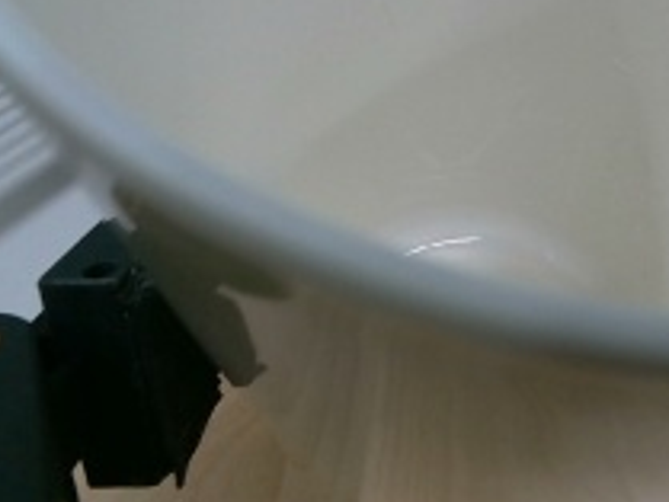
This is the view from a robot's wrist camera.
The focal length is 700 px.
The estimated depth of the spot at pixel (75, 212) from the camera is 27.2 cm.
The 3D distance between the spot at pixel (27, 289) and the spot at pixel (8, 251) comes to 2.0 cm.
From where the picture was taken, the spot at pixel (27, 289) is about 25.7 cm away.
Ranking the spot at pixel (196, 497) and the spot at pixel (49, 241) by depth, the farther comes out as the spot at pixel (49, 241).
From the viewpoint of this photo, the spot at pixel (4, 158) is 29.2 cm away.
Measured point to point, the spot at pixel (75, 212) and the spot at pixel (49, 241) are 1.4 cm apart.
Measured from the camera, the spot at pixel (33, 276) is 25.9 cm away.
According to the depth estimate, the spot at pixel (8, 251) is 26.7 cm from the camera.
